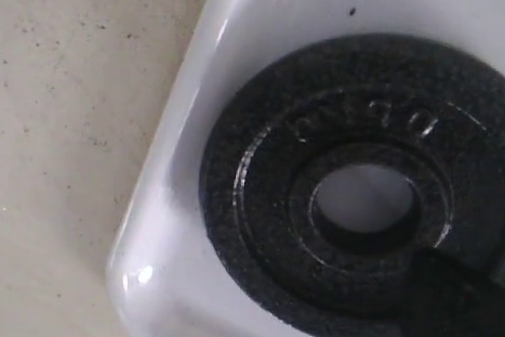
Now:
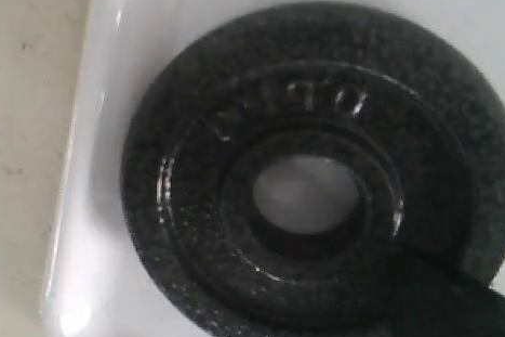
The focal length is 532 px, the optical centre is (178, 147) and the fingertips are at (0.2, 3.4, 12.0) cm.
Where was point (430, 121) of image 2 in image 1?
[490, 150]
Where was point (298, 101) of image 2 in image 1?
[376, 117]
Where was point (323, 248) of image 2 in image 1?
[374, 246]
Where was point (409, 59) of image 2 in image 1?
[482, 96]
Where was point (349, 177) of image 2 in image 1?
[409, 188]
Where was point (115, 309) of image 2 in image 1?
[170, 274]
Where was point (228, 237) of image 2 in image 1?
[292, 226]
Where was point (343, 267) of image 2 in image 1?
[389, 264]
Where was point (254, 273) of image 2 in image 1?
[309, 259]
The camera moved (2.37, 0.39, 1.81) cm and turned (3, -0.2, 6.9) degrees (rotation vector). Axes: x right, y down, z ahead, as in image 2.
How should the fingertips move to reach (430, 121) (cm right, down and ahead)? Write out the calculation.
Same point in image 1: (490, 150)
Lens distortion: small
Without the rotation = (490, 150) rotated by (-3, 0.2, -6.9) degrees = (492, 140)
Shift in x = 492 − 430 = 62 px
Pixels from centre = 492 − 178 = 314 px
Depth = (focal length × move right − pixels from centre × move ahead) ÷ shift = (532 × 2.37 − 314 × 1.81) ÷ 62 = (1260.84 − 568.34) ÷ 62 = 692.5 ÷ 62 = 11.2 cm
Right of the camera = (x − centre x) × depth ÷ focal length = (430 − 178) × 11.2 ÷ 532 = 5.3 cm
Down from the camera = (y − centre y) × depth ÷ focal length = (121 − 147) × 11.2 ÷ 532 = -0.5 cm
From the fingertips = (right, down, depth) − fingertips = (5.3, -0.5, 11.2) − (0.2, 3.4, 12.0) = (5.1, -3.9, -0.8) cm
Between the fingers? no
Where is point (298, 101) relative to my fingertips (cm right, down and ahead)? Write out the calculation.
Same point in image 1: (376, 117)
Lens distortion: small
Without the rotation = (376, 117) rotated by (-3, 0.2, -6.9) degrees = (374, 121)
Shift in x = 374 − 298 = 76 px
Pixels from centre = 374 − 178 = 196 px
Depth = (focal length × move right − pixels from centre × move ahead) ÷ shift = (532 × 2.37 − 196 × 1.81) ÷ 76 = (1260.84 − 354.76) ÷ 76 = 906.08 ÷ 76 = 11.9 cm
Right of the camera = (x − centre x) × depth ÷ focal length = (298 − 178) × 11.9 ÷ 532 = 2.7 cm
Down from the camera = (y − centre y) × depth ÷ focal length = (101 − 147) × 11.9 ÷ 532 = -1.0 cm
From the fingertips = (right, down, depth) − fingertips = (2.7, -1.0, 11.9) − (0.2, 3.4, 12.0) = (2.5, -4.4, -0.1) cm
Between the fingers? no
